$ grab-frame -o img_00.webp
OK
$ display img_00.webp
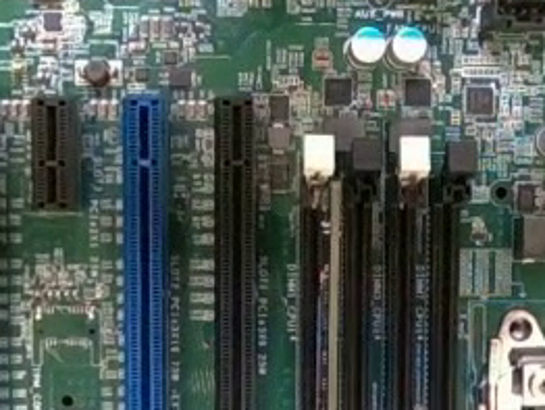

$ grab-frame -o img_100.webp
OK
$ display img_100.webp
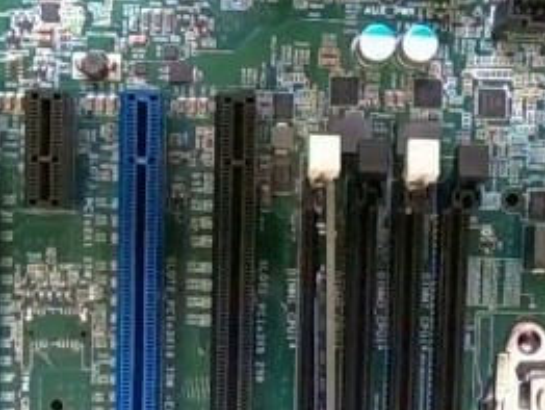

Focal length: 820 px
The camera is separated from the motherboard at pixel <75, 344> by 183 mm.
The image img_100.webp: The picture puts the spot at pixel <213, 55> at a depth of 187 mm.
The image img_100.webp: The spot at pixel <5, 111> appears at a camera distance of 185 mm.
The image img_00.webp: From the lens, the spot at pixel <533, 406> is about 191 mm away.
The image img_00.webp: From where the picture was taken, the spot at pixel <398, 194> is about 187 mm away.
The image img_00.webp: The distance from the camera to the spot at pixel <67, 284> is 190 mm.
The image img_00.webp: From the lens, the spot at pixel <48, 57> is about 193 mm away.
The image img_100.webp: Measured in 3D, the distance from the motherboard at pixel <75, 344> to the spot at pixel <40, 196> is 34 mm.
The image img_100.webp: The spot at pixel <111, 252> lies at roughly 184 mm from the camera.
